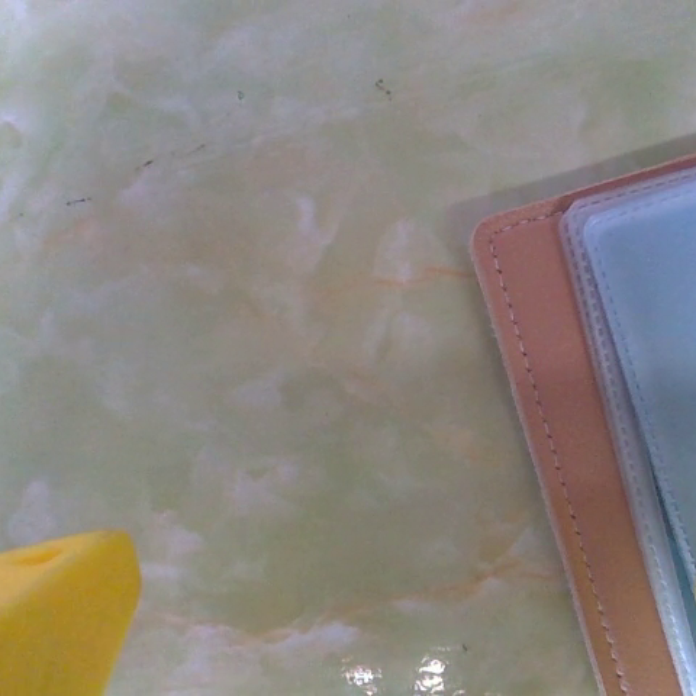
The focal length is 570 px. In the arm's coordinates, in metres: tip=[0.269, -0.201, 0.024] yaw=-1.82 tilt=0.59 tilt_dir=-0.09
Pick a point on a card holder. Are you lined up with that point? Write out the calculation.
Card holder: pixel (550, 421)
Where the gripper would land: (425, 510)
Error right in the picture ~ 0.023 m
Error up in the picture ~ 0.017 m
Picture right, in the arm's axes = (cos(yaw), sin(yaw)) = (cos(-1.82), sin(-1.82)) = (-0.247, -0.969)
Picture up, in the arm's axes = (-sin(yaw), cos(yaw)) = (0.969, -0.247)
Move = error right * picture right + error up * picture up = 0.023 * (-0.247, -0.969) + 0.017 * (0.969, -0.247) = (0.011, -0.026) m
Target = tip + move = (0.269, -0.201) + (0.011, -0.026) = (0.280, -0.227) m
Distance to move = sqrt(0.011**2 + (-0.026)**2) = 0.028 m
Lined up (within 0.02 m)? 0.028 >= 0.02, so no
